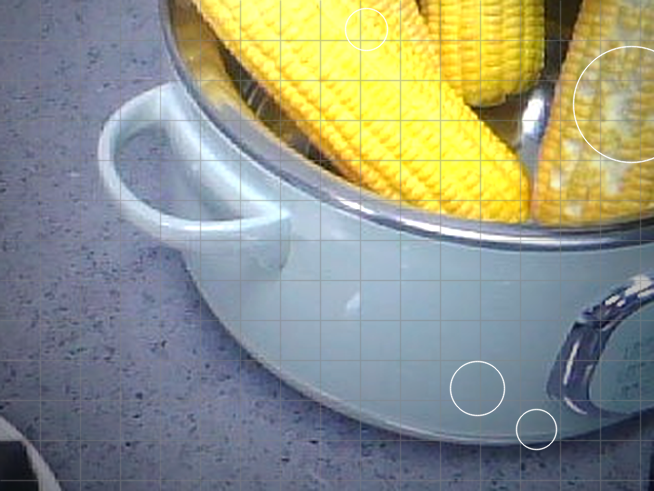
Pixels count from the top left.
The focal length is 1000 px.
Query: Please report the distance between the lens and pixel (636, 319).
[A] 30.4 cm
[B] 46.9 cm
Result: A
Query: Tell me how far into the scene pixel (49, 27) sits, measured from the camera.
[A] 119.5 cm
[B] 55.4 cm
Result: B
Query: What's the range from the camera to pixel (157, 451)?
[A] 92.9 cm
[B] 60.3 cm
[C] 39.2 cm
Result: C
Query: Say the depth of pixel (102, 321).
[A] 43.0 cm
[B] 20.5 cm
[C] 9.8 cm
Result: A
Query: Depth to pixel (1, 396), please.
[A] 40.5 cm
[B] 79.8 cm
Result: A
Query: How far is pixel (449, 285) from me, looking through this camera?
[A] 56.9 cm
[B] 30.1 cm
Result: B
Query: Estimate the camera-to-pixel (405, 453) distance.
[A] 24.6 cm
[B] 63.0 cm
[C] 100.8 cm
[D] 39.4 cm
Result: D
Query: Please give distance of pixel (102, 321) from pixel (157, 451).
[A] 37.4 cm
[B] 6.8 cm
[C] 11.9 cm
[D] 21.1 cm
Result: B
